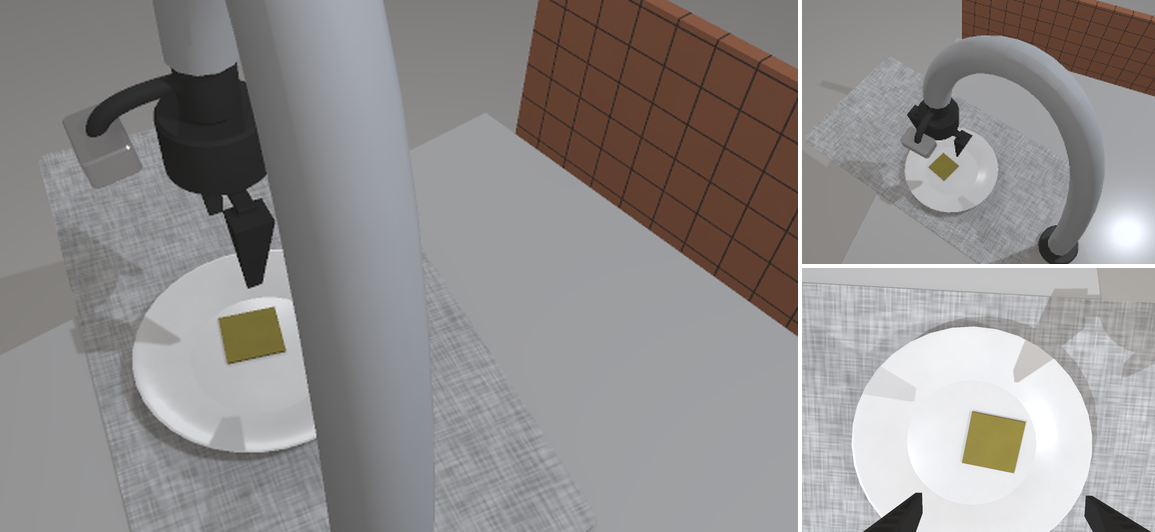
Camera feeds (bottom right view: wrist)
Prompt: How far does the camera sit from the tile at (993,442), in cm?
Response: 25.9 cm.

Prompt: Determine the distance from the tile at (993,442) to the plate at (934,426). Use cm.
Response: 6.3 cm.

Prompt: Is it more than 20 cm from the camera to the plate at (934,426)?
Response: Yes.

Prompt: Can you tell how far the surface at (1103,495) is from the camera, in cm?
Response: 27.1 cm.

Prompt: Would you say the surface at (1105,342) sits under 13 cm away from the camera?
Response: No.

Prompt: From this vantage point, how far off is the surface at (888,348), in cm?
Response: 25.5 cm.

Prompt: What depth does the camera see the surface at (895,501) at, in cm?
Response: 26.3 cm.

